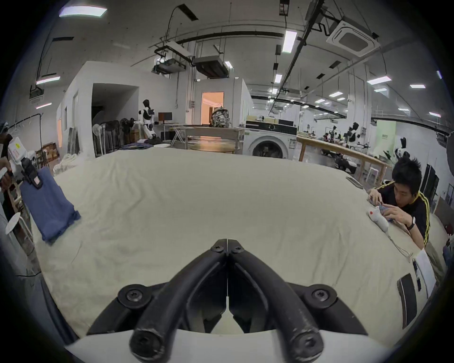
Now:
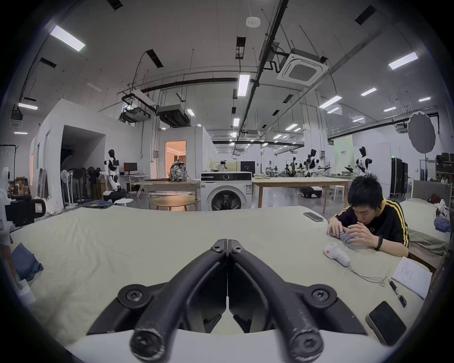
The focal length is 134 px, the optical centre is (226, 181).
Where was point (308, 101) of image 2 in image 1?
[356, 72]
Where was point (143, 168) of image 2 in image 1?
[178, 118]
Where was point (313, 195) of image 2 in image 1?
[347, 169]
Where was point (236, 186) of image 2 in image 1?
[280, 138]
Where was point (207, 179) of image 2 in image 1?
[251, 127]
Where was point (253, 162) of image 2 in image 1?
[291, 123]
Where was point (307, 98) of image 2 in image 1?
[355, 69]
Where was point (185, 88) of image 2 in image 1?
[224, 40]
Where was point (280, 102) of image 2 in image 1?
[326, 66]
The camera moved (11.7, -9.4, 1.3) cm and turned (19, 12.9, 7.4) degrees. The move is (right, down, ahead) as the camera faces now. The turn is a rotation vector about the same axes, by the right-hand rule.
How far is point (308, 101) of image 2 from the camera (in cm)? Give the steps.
Match in image 1: (356, 72)
Lens distortion: too large to triangulate
Depth ~ 532.3 cm
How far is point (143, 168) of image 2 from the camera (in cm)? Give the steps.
Match in image 1: (178, 118)
Lens distortion: too large to triangulate
Depth ~ 556.2 cm
